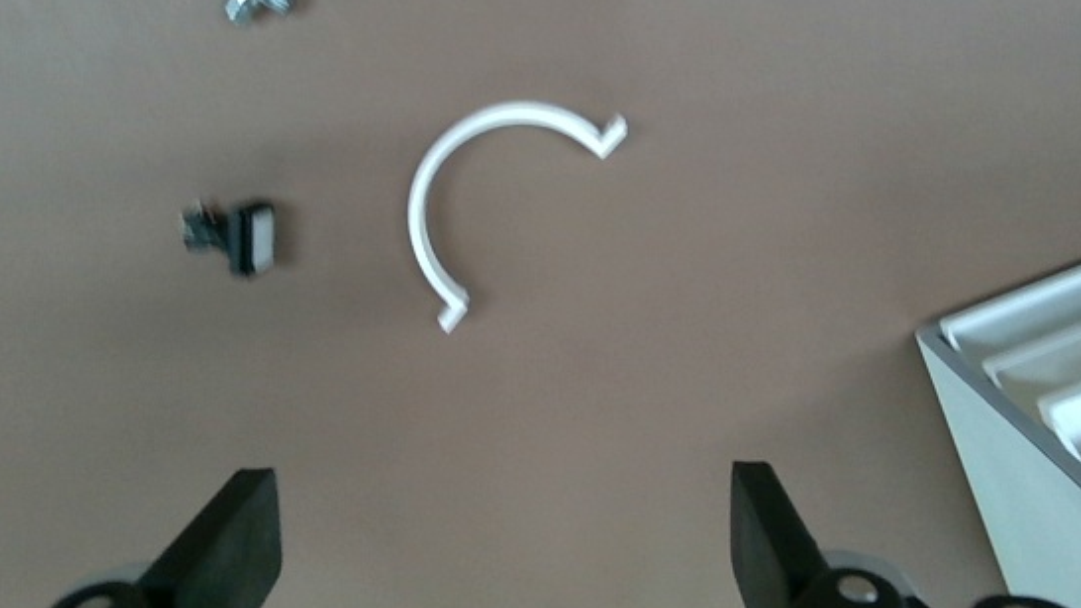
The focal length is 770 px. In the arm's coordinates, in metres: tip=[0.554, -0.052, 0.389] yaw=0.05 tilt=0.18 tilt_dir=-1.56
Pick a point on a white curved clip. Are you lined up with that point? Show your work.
White curved clip: pixel (521, 111)
Where the gripper would land: (545, 131)
Offset right in the image ~ -0.016 m
Offset up in the image ~ 0.015 m
Image right, in the arm's axes = (cos(yaw), sin(yaw)) = (cos(0.05), sin(0.05)) = (0.999, 0.050)
Image up, in the arm's axes = (-sin(yaw), cos(yaw)) = (-0.050, 0.999)
Move = offset right * image right + offset up * image up = -0.016 * (0.999, 0.050) + 0.015 * (-0.050, 0.999) = (-0.017, 0.014) m
New position = tip + move = (0.554, -0.052) + (-0.017, 0.014) = (0.537, -0.038) m
Distance to move = sqrt((-0.017)**2 + 0.014**2) = 0.022 m
Lined up (within 0.02 m)? 0.022 >= 0.02, so no
